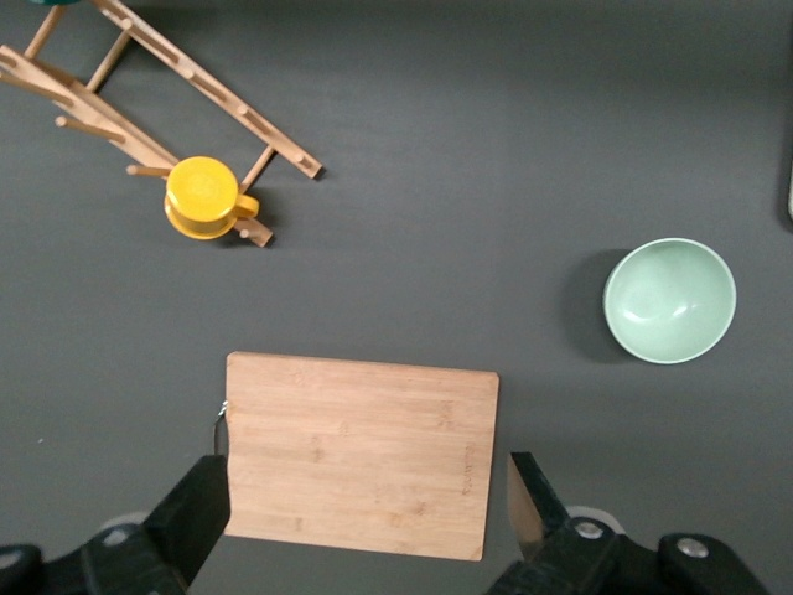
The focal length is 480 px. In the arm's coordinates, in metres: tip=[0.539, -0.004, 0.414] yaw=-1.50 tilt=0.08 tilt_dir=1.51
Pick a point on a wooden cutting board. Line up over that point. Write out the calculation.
Wooden cutting board: pixel (359, 455)
Where the gripper would land: (419, 326)
Gap right in the image ≈ -0.075 m
Gap up in the image ≈ -0.159 m
Image right, in the arm's axes = (cos(yaw), sin(yaw)) = (cos(-1.50), sin(-1.50)) = (0.071, -0.997)
Image up, in the arm's axes = (-sin(yaw), cos(yaw)) = (0.997, 0.071)
Move = gap right × image right + gap up × image up = -0.075 × (0.071, -0.997) + (-0.159) × (0.997, 0.071) = (-0.164, 0.063) m
Target = tip + move = (0.539, -0.004) + (-0.164, 0.063) = (0.375, 0.059) m
Length of the move = √((-0.164)² + 0.063²) = 0.176 m
Lined up before moving (within 0.02 m)? 0.176 ≥ 0.02, so no
